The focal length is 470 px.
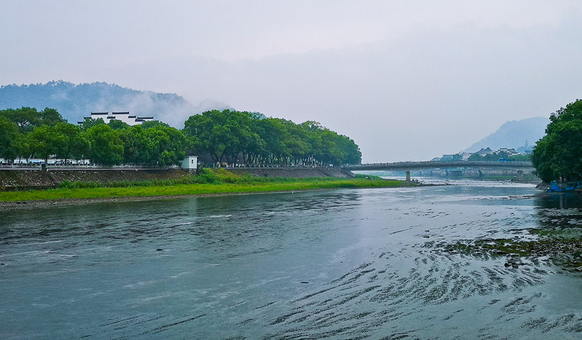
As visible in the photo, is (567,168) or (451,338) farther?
(567,168)

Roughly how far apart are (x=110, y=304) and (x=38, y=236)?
56.3ft

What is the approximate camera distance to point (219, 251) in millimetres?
24844

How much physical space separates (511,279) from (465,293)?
278 cm

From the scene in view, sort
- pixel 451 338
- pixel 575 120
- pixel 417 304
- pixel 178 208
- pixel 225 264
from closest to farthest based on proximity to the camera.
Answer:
1. pixel 451 338
2. pixel 417 304
3. pixel 225 264
4. pixel 178 208
5. pixel 575 120

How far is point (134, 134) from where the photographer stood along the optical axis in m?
77.0

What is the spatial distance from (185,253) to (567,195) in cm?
5510

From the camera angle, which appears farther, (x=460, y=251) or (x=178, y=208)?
(x=178, y=208)

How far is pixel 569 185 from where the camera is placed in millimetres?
64875

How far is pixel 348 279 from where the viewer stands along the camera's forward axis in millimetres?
18219

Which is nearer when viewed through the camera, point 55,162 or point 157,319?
point 157,319

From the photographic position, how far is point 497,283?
16781 mm

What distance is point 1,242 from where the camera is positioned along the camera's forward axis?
1081 inches

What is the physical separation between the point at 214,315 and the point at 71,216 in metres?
31.8

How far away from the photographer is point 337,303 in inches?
588

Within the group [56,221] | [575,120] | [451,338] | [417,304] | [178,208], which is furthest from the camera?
[575,120]

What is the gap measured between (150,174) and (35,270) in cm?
5676

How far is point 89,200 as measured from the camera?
5591 cm

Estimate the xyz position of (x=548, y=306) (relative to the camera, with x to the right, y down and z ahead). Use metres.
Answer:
(7.81, 4.14, 14.20)

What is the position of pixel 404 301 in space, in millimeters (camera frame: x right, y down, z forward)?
(3610, 4213, 14914)

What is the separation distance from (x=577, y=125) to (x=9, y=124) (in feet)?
233

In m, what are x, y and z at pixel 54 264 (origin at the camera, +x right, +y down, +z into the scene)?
(-10.80, 4.34, 21.39)

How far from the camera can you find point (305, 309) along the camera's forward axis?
14.4m
